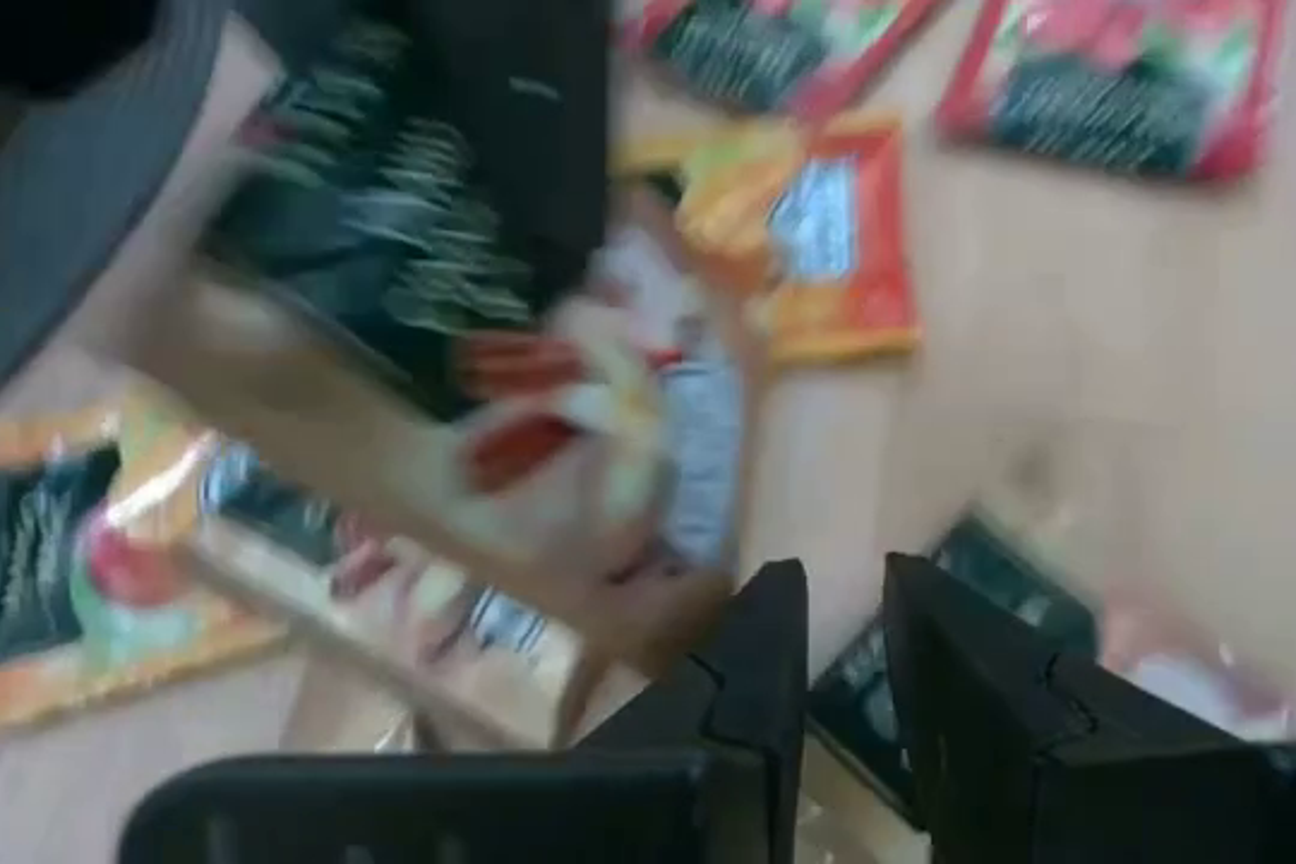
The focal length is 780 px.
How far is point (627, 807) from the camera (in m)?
0.036
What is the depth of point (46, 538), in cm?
14.9
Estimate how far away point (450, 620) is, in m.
0.128
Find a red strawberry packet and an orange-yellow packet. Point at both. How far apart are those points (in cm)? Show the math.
Red strawberry packet: at (1124, 85), depth: about 16.5 cm
Orange-yellow packet: at (788, 188), depth: about 16.5 cm
Difference across the image: about 7.5 cm
Depth difference = 16.5 - 16.5 = 0.0 cm
Total distance = sqrt(difference across the image^2 + depth difference^2) = sqrt(7.5^2 + 0.0^2) = 7.5 cm
